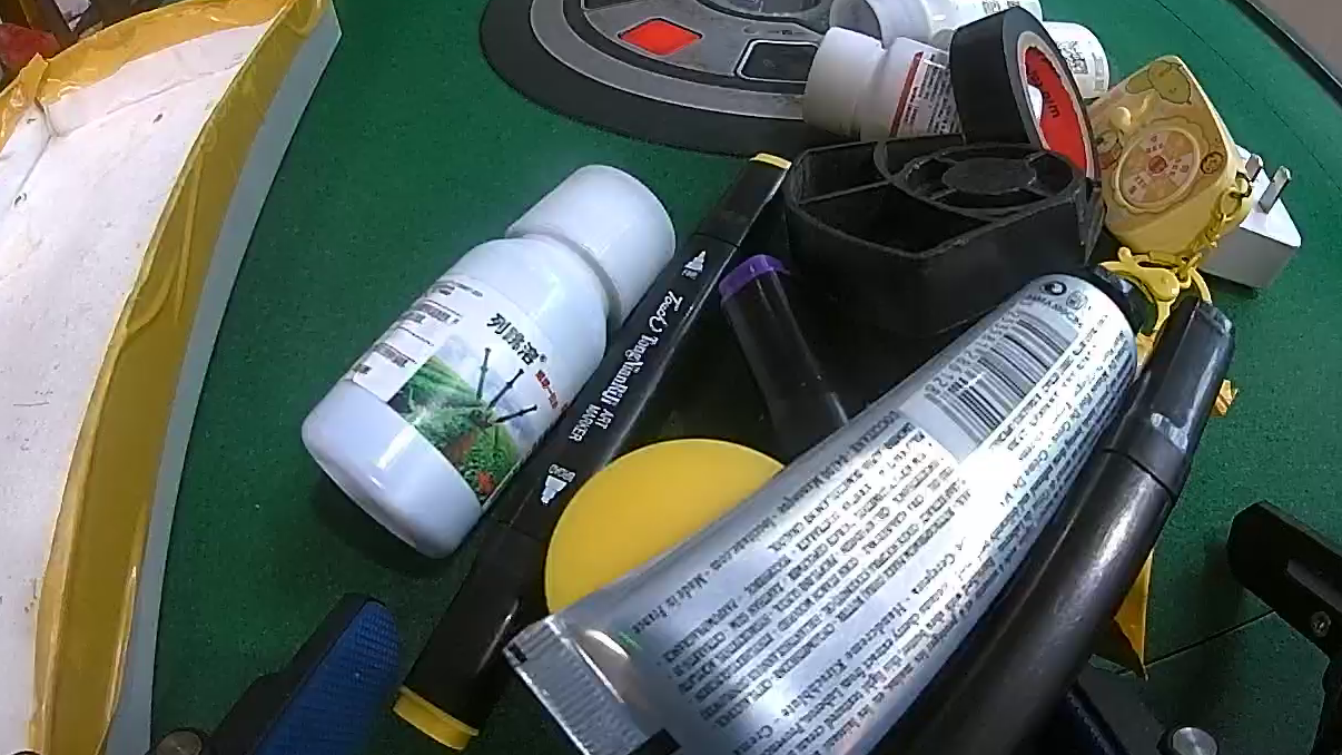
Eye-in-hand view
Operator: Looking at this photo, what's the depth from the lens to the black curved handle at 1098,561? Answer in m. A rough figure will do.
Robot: around 0.07 m
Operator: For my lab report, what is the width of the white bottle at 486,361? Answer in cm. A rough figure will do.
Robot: around 3 cm
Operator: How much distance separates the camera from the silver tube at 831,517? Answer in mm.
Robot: around 74 mm
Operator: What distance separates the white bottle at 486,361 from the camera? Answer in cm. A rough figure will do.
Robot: around 10 cm
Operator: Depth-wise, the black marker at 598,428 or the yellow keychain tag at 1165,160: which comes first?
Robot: the black marker
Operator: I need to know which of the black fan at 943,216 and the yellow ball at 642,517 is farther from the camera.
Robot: the black fan
